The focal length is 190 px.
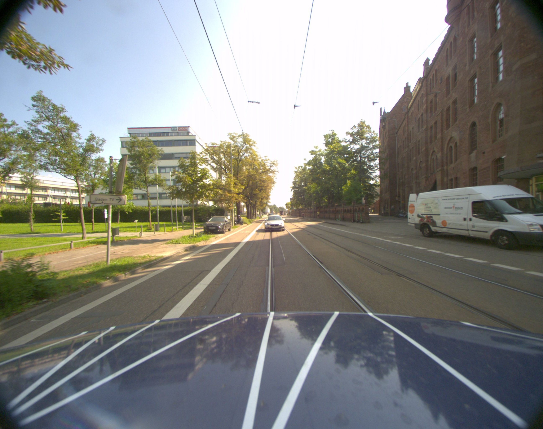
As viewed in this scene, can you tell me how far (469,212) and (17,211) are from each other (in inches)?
2620

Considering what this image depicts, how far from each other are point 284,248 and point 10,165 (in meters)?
18.2

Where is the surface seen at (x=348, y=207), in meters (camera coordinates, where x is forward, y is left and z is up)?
(27.33, -10.82, 1.32)

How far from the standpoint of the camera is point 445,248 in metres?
8.09

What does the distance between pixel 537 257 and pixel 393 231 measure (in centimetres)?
829

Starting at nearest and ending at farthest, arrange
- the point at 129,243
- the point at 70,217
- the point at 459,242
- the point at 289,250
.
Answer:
the point at 289,250
the point at 459,242
the point at 129,243
the point at 70,217

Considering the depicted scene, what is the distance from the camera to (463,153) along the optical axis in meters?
17.4

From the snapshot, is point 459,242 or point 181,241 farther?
point 181,241

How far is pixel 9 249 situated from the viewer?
980 cm

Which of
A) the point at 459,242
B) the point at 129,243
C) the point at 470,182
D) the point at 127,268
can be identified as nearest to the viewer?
the point at 127,268

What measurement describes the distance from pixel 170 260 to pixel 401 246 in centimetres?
999

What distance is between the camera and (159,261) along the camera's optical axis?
710cm

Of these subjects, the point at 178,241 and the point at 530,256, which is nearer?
the point at 530,256

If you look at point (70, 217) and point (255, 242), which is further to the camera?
point (70, 217)

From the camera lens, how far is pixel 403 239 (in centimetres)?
1116

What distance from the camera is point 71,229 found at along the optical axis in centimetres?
2199

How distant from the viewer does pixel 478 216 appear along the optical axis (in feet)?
26.7

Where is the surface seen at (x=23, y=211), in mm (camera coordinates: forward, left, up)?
(37958, 49530, 1070)

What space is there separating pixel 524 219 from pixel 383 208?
48.4m

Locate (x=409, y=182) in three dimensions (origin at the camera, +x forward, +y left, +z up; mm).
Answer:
(35414, -25514, 6252)

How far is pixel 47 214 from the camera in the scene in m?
38.5

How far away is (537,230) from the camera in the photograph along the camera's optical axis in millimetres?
6292

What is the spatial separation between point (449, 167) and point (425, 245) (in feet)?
60.2
